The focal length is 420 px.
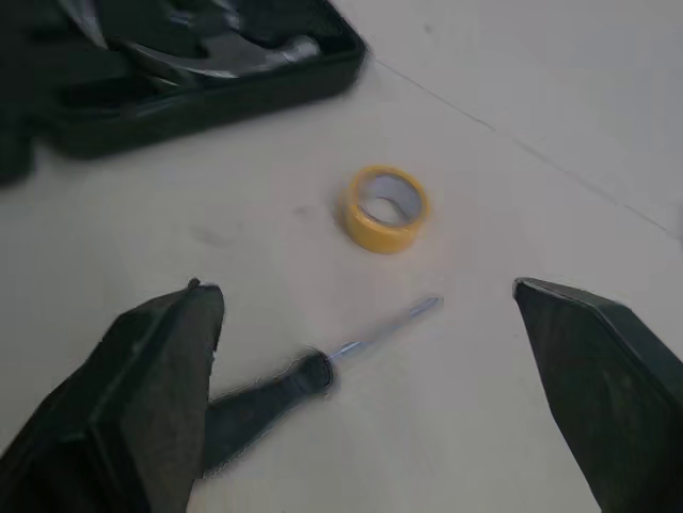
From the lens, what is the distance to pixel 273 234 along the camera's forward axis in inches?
8.44

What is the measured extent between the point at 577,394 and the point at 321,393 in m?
0.121

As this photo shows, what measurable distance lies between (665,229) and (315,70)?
25.2cm

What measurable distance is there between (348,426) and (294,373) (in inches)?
1.23

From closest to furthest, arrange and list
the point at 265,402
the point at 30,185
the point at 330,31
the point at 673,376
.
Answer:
the point at 673,376
the point at 265,402
the point at 30,185
the point at 330,31

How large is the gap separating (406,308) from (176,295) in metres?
0.142

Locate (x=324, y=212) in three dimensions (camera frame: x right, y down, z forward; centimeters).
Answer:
(-0.7, -2.4, 22.7)

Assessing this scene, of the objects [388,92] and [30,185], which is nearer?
[30,185]

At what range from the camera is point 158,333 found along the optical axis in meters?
0.067

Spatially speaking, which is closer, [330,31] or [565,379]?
[565,379]

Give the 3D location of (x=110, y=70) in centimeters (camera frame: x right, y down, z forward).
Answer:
(-12.1, -9.9, 22.3)

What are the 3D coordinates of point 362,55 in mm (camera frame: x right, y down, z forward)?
(15, -129, 270)

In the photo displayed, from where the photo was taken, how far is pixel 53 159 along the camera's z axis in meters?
0.210

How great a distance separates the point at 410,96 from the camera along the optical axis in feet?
0.952

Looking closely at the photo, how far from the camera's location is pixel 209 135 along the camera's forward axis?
0.792ft

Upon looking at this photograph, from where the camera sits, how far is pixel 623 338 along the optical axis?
6.4cm

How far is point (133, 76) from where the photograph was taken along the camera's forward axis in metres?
0.227

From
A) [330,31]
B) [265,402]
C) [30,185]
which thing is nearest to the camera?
[265,402]

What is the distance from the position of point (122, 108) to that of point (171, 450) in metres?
0.192

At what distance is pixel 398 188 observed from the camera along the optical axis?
0.236 m

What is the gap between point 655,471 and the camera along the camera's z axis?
5.8cm

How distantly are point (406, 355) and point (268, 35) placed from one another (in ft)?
0.681

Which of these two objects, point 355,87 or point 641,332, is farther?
point 355,87
